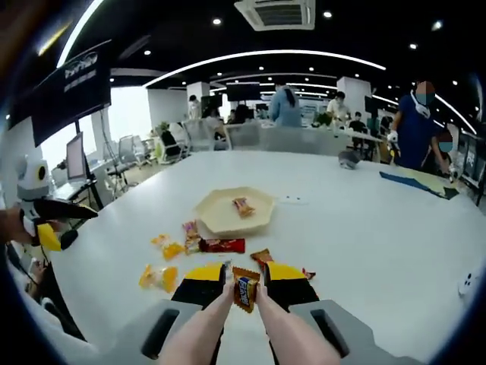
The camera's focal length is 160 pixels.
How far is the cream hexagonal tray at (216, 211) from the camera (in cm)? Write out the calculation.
Actual span ≈ 19.9 cm
Edges: (198, 215), (273, 207)
Span in the image = √((273 - 198)² + (215 - 207)²) = 75 px
Depth = focal length · actual span / span in the image = 160 · 19.9 / 75 = 42.5 cm
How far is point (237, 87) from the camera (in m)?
2.44
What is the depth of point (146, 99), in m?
4.20
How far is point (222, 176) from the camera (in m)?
0.69
